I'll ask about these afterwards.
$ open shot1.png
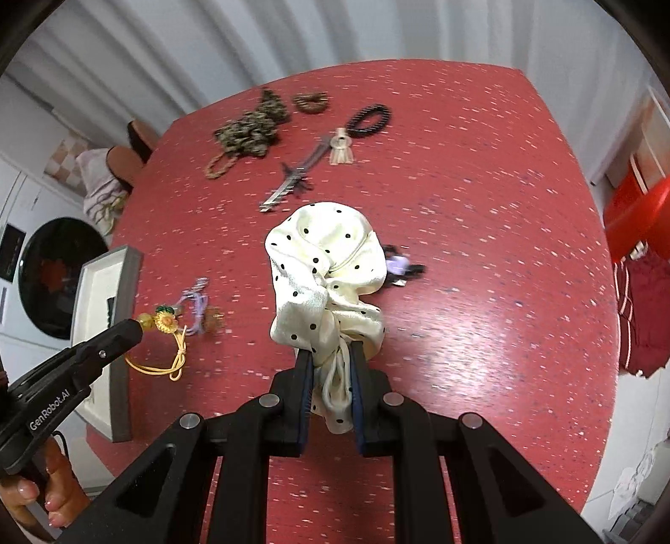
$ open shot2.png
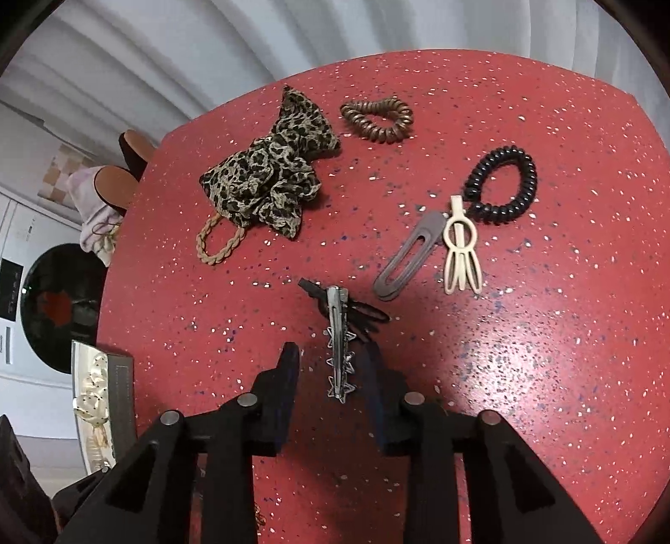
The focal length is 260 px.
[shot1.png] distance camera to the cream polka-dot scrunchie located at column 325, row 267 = 12.1 cm
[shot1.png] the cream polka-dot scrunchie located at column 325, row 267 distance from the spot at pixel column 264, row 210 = 17.5 cm
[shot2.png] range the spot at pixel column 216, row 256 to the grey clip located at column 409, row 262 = 14.4 cm
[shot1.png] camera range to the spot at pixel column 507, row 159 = 21.8 cm
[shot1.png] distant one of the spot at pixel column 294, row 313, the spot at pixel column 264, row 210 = the spot at pixel column 264, row 210
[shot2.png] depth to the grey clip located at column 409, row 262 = 13.7 cm
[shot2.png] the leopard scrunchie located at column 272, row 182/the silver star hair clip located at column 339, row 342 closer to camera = the silver star hair clip
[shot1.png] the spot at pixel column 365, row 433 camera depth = 6.1 cm
